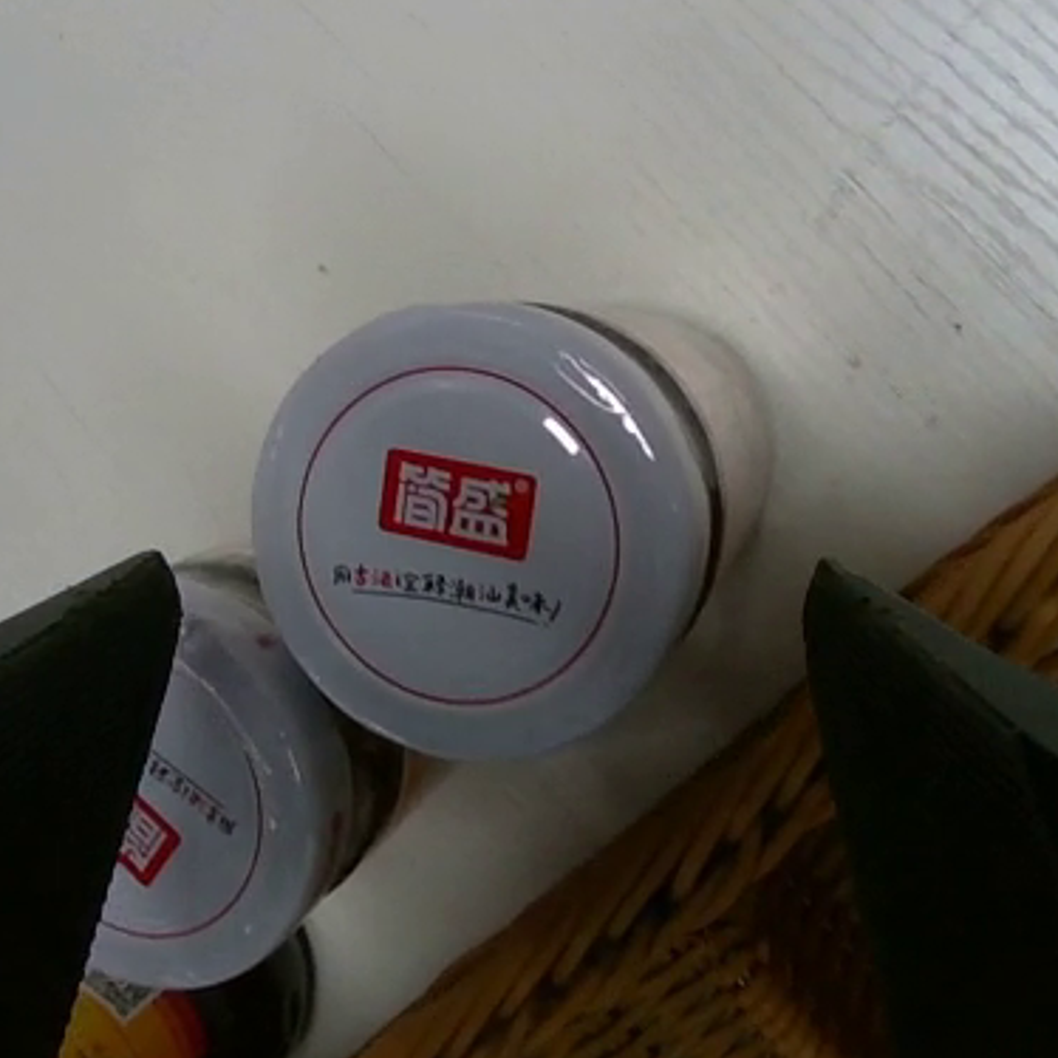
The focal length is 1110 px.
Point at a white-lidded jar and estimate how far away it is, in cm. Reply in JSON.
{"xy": [507, 496], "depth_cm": 13.9}
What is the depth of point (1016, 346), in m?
0.206
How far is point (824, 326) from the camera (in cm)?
21.6
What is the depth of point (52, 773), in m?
0.112
